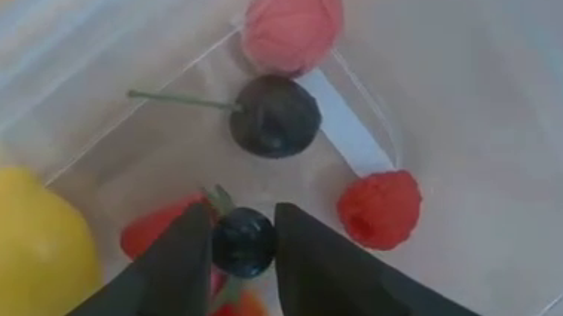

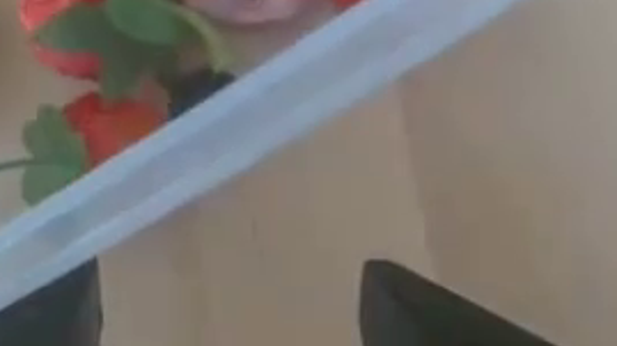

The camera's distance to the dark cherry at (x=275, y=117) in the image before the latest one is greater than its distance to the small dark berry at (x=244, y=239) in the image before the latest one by 3.0 cm.
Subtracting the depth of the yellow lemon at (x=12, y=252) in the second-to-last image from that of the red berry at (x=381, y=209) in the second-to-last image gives 4.6 cm.
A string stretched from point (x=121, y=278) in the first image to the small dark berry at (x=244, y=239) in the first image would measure 4.1 cm.
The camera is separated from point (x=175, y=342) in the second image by 15.4 cm.
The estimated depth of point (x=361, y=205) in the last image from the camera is 15.0 cm.
